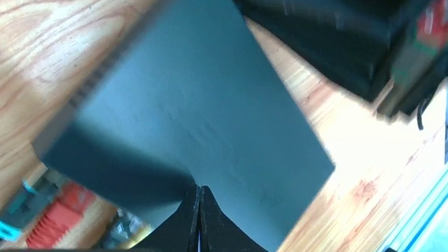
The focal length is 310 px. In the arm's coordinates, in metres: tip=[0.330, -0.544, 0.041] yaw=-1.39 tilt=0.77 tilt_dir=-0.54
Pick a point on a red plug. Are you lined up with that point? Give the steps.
Red plug: at (63, 215)
Going straight down, the gripper lands at: (172, 170)
Error right in the image ≈ -0.059 m
Error up in the image ≈ -0.005 m
Image right, in the arm's axes = (cos(yaw), sin(yaw)) = (cos(-1.39), sin(-1.39)) = (0.180, -0.984)
Image up, in the arm's axes = (-sin(yaw), cos(yaw)) = (0.984, 0.180)
Move = error right × image right + error up × image up = -0.059 × (0.180, -0.984) + (-0.005) × (0.984, 0.180) = (-0.016, 0.057) m
New position = tip + move = (0.330, -0.544) + (-0.016, 0.057) = (0.314, -0.487) m
Distance to move = √((-0.016)² + 0.057²) = 0.059 m
Lined up (within 0.02 m)? 0.059 ≥ 0.02, so no
